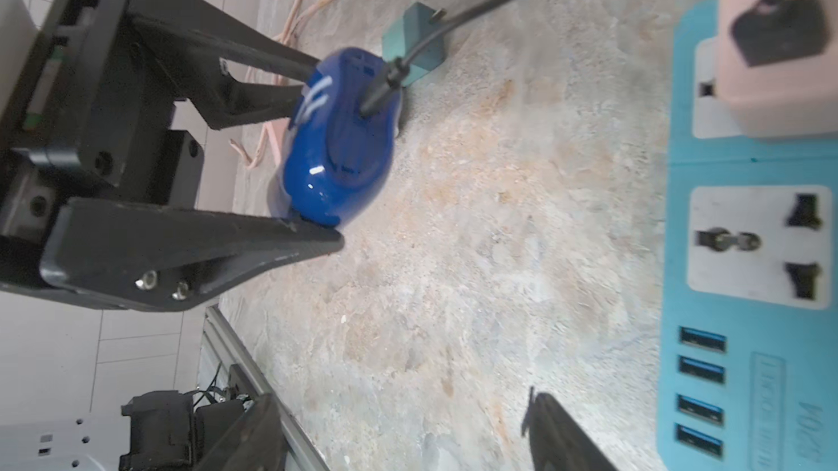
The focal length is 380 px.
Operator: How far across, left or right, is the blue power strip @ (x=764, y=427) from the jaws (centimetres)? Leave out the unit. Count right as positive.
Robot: +11.1
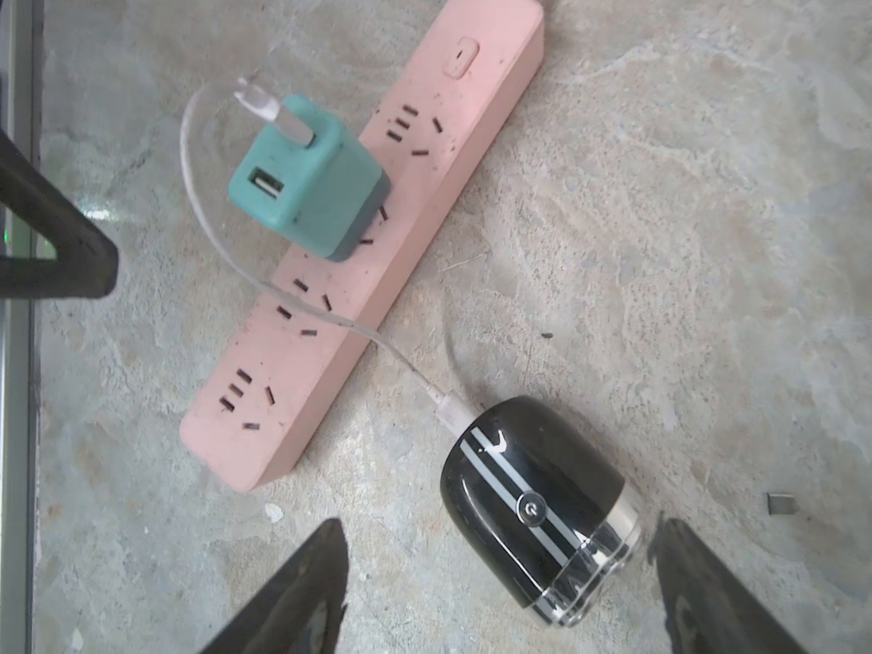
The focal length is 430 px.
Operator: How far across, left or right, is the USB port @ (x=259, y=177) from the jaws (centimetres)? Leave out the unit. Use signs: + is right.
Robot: -8.1
